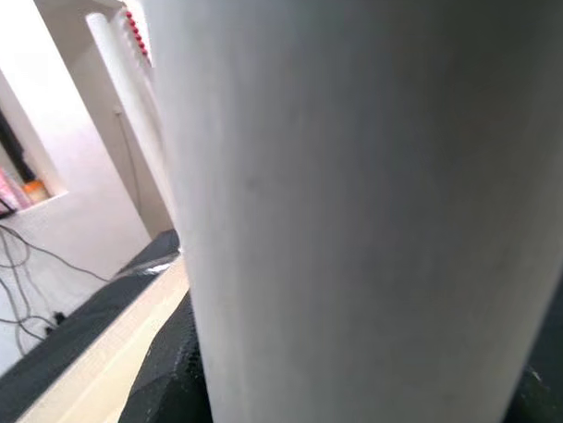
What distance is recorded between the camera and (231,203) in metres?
0.052

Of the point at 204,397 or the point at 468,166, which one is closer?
the point at 468,166

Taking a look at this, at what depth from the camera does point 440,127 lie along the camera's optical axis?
0.042 meters

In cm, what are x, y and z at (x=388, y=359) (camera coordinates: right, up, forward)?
(1.6, -2.1, 5.4)

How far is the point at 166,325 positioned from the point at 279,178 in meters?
0.047

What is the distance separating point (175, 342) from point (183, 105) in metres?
0.044

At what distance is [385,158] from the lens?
0.043 meters

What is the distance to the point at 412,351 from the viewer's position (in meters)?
0.053

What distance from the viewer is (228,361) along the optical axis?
2.45 inches

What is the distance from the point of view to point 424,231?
1.83 inches

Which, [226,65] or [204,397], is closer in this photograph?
[226,65]

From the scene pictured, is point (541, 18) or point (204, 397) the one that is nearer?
point (541, 18)

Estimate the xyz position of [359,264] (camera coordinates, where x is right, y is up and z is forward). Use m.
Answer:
(0.010, -0.007, 0.049)

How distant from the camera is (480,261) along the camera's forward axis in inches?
1.90

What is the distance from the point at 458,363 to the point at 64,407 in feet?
1.286

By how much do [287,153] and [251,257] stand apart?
1.6 centimetres

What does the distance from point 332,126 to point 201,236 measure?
28mm

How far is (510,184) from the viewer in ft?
0.148

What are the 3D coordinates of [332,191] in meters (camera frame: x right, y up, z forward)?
(0.006, 0.003, 0.046)

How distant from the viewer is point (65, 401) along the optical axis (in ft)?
1.140
